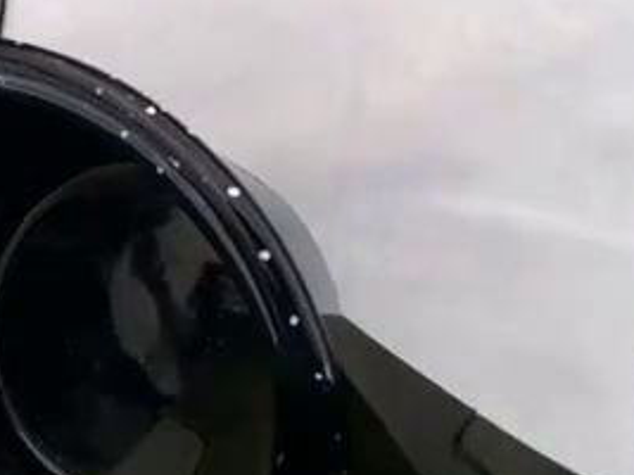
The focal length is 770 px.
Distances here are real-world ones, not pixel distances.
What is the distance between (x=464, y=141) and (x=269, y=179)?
57 mm

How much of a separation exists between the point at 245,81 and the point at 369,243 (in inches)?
2.37

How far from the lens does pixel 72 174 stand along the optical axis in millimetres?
151

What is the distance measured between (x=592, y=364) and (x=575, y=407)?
0.041 feet

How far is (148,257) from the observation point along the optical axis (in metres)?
0.15

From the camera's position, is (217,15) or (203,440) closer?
(203,440)

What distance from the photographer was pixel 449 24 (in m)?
0.23

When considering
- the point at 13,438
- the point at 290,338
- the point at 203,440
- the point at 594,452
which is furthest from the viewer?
the point at 594,452

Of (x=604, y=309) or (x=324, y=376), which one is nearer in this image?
(x=324, y=376)

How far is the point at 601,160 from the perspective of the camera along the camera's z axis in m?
0.22

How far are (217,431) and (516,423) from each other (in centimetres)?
16.6

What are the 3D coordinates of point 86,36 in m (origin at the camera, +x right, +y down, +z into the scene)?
(-0.072, -0.062, 0.229)

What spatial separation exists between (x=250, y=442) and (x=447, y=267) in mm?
161

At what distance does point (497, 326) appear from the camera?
0.22 meters

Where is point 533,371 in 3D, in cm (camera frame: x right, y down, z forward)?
(5.8, 3.7, 22.1)

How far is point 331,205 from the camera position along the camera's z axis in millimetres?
226

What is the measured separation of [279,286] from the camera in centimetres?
8.8

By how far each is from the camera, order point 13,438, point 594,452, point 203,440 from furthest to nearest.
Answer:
1. point 594,452
2. point 13,438
3. point 203,440

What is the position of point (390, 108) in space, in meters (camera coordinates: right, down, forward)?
(0.020, -0.038, 0.228)

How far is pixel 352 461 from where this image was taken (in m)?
0.08

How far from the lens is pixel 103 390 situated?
16.0 cm

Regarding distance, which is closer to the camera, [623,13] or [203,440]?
[203,440]
